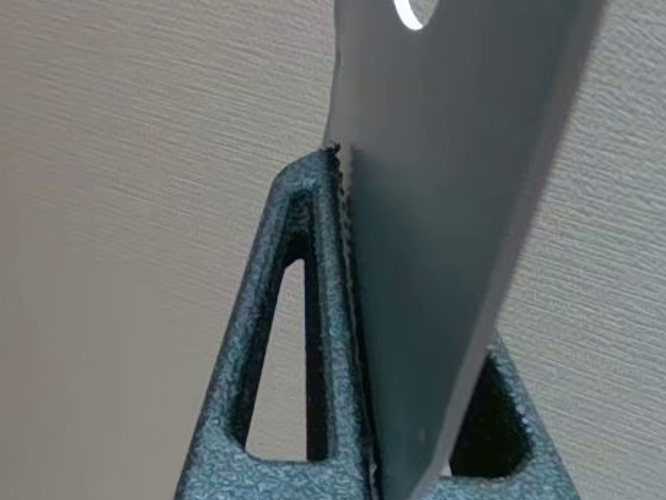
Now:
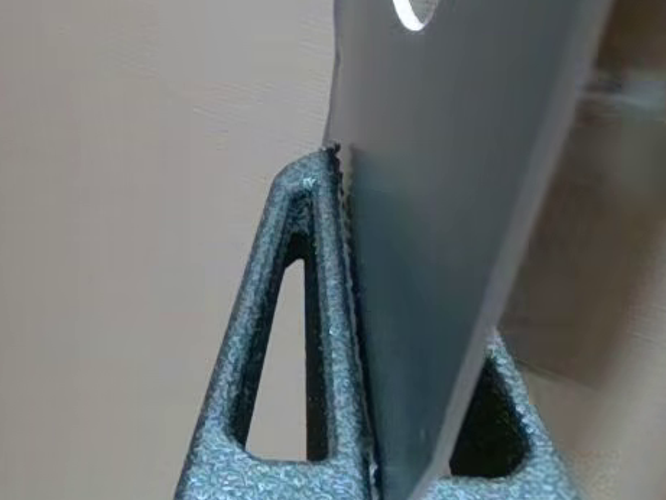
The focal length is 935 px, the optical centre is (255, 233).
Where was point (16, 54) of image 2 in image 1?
[228, 188]
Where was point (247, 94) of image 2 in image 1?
[658, 279]
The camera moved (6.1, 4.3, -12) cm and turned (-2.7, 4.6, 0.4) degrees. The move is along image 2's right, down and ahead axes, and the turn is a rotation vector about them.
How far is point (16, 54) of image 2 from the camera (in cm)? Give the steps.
In image 1: (228, 188)
Lens distortion: small
With the camera's turn undone = (228, 188) rotated by (2.7, -4.6, -0.4) degrees = (152, 144)
Parallax in x = 152 - 16 = 136 px
Pixels from centre = 152 - 255 = -103 px
Depth = (focal length * move right - pixels from centre * move ahead) / parallax = (935 * 6.1 - (-103) * (-12)) / 136 = (5703.5 - 1236) / 136 = 4467.5 / 136 = 32.8 cm
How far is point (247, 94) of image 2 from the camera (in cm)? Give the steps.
In image 1: (658, 279)
Lens distortion: small
With the camera's turn undone = (658, 279) rotated by (2.7, -4.6, -0.4) degrees = (572, 232)
Parallax in x = 572 - 247 = 325 px
Pixels from centre = 572 - 255 = 317 px
Depth = (focal length * move right - pixels from centre * move ahead) / parallax = (935 * 6.1 - 317 * (-12)) / 325 = (5703.5 - (-3804)) / 325 = 9507.5 / 325 = 29.3 cm
